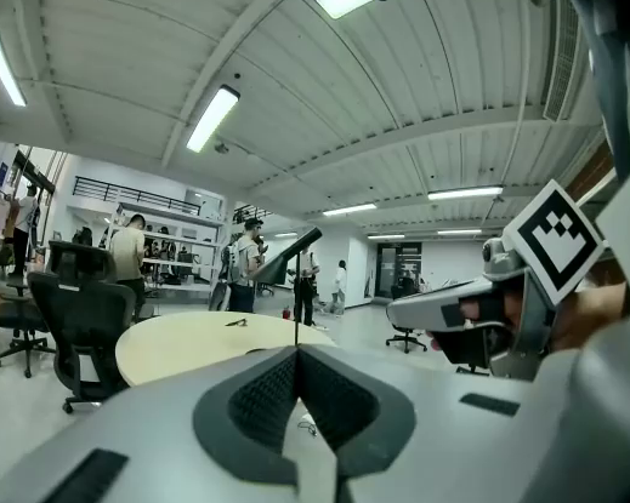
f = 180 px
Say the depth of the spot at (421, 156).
Approximately 2.48 m
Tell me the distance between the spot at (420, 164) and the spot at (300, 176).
Approximately 2.02 m
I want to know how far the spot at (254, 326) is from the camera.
Approximately 1.00 m
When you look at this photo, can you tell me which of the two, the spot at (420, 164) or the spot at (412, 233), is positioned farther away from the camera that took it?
The spot at (412, 233)
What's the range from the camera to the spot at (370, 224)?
Approximately 5.76 m
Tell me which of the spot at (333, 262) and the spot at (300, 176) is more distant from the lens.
The spot at (333, 262)
